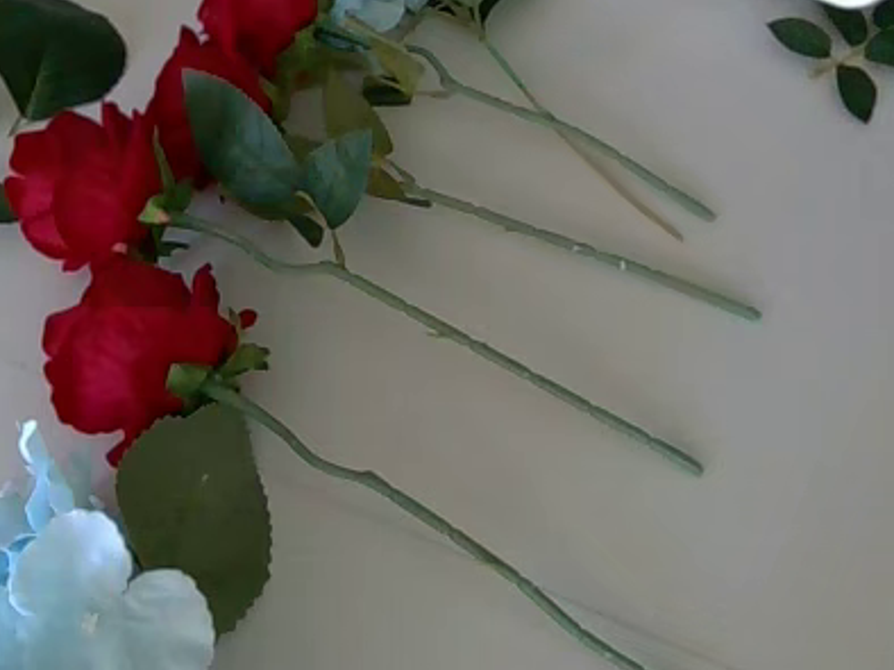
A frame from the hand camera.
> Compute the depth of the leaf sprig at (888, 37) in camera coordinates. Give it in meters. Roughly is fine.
0.59 m
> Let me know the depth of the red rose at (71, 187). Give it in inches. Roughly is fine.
15 in
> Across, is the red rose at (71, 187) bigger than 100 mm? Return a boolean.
false
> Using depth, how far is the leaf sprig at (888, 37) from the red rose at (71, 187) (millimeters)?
531 mm
